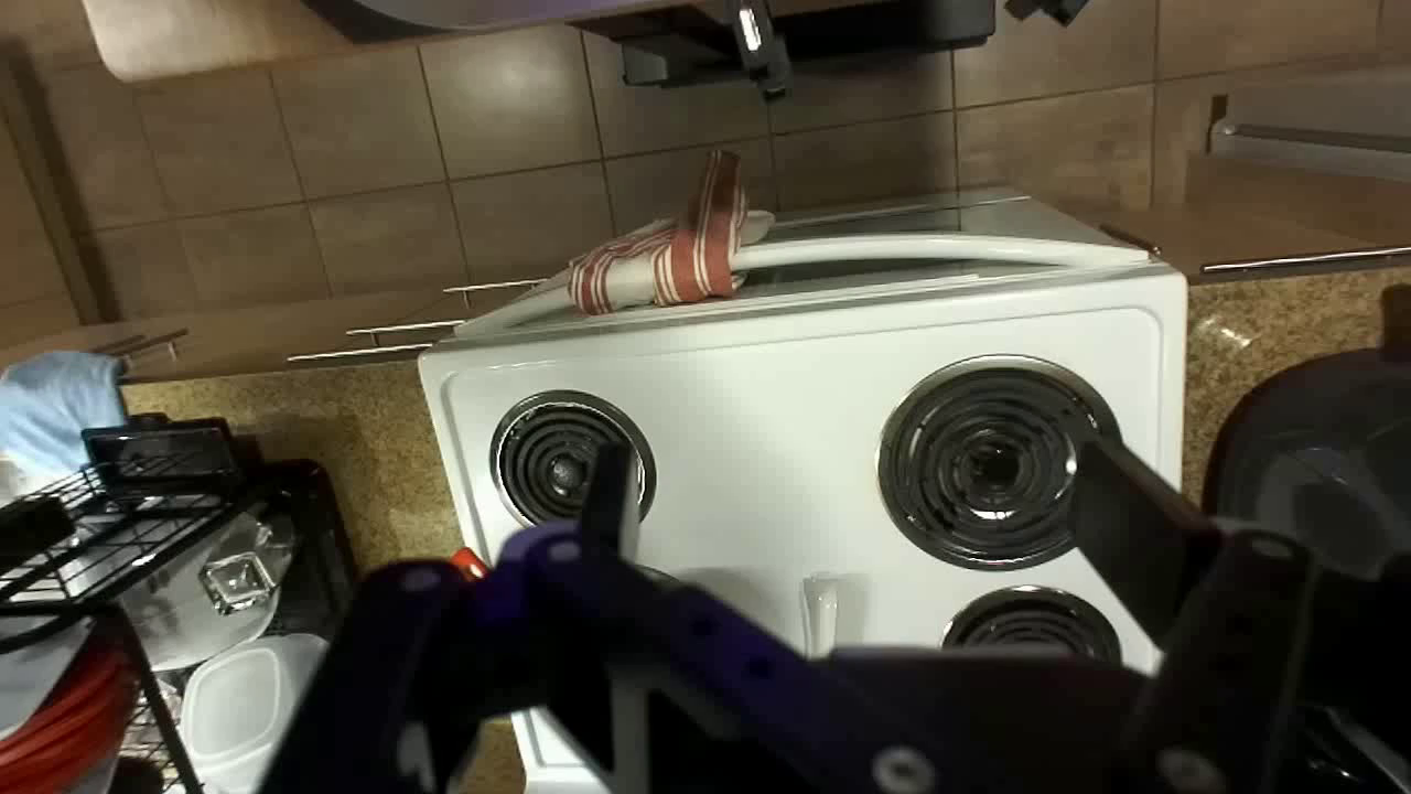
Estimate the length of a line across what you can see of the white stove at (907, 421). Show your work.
Physical size: about 74.7 cm
Edges: (427, 394), (1180, 437)
Apparent size = sqrt((1180 - 427)^2 + (437 - 394)^2) = 754 px
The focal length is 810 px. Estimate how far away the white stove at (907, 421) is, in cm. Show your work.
Distance = focal length * physical size / apparent size = 810 * 74.7 / 754 = 80.2 cm
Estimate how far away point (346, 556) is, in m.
0.98
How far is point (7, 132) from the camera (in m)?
1.65
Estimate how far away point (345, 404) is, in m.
0.93
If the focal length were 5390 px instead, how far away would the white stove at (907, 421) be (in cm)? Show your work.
Distance = focal length * physical size / apparent size = 5390 * 74.7 / 754 = 534.0 cm
